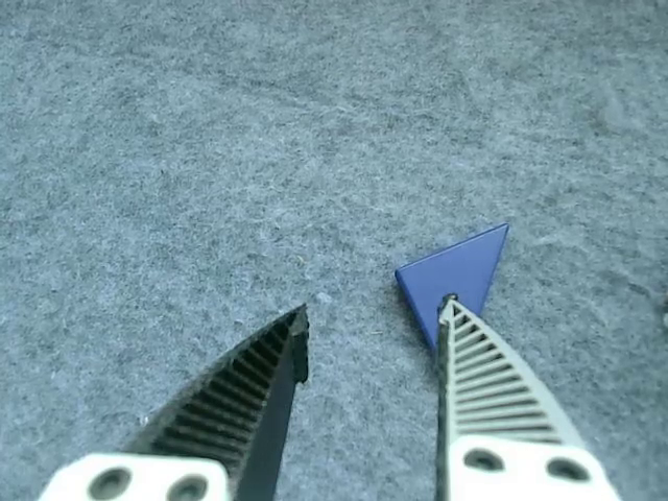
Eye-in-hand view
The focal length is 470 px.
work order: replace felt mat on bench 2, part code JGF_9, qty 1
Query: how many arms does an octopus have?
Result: eight
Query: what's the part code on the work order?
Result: JGF_9
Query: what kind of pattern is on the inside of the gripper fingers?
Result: rows of parallel ribs
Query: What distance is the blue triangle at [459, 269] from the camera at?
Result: 6.9 inches.
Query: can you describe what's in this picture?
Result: a gripper with two ribbed, pointed fingers reaches in from the bottom over a grey-blue felt-like surface. a flat blue piece with straight edges lies by the tip of the right finger. the rest of the surface is mostly bare.
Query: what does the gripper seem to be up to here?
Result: probably picking up or placing a flat piece
